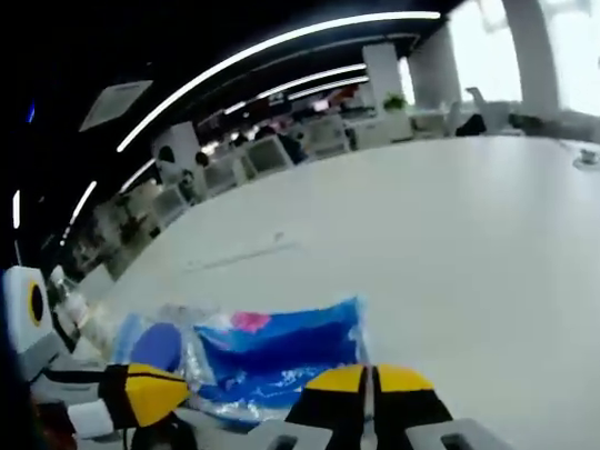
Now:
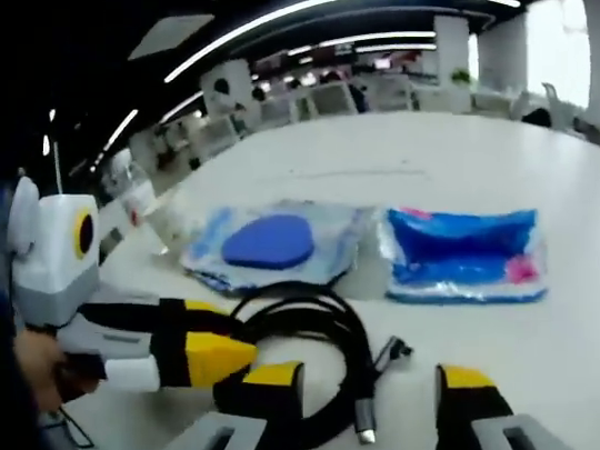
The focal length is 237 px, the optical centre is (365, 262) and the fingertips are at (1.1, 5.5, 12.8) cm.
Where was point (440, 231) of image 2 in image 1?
[232, 347]
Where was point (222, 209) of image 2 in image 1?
[130, 318]
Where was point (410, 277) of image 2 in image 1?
[219, 397]
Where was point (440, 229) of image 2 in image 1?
[232, 344]
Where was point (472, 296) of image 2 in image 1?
[271, 419]
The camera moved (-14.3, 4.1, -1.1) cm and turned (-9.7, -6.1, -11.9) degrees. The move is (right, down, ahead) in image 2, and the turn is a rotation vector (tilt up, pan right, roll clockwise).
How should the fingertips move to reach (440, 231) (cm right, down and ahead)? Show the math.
In image 1: (232, 347)
Lens distortion: too large to triangulate
Depth by eye ≈ 17.6 cm
Right of the camera ≈ 5.8 cm
Down from the camera ≈ -2.4 cm
Offset = (right, down, depth) - fingertips = (5.8, -2.4, 17.6) - (1.1, 5.5, 12.8) = (4.7, -7.9, 4.8) cm
Between the fingers? no
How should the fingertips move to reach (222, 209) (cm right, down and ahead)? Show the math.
In image 1: (130, 318)
Lens distortion: too large to triangulate
Depth by eye ≈ 26.2 cm
Right of the camera ≈ -18.6 cm
Down from the camera ≈ -6.9 cm
Offset = (right, down, depth) - fingertips = (-18.6, -6.9, 26.2) - (1.1, 5.5, 12.8) = (-19.7, -12.4, 13.4) cm
Between the fingers? no
